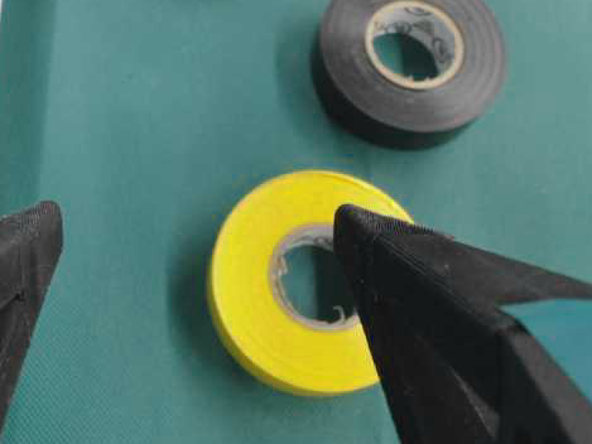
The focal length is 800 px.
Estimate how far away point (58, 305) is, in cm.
27.0
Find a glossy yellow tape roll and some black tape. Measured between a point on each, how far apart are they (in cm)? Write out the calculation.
Glossy yellow tape roll: pixel (308, 357), depth ≈ 25.2 cm
Black tape: pixel (386, 112), depth ≈ 28.5 cm
Gap in the image plane ≈ 8.7 cm
Depth gap = 28.5 − 25.2 = 3.3 cm
Total distance = √(gap in the image plane² + depth gap²) = √(8.7² + 3.3²) = 9.3 cm
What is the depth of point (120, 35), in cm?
30.7
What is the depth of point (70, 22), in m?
0.307
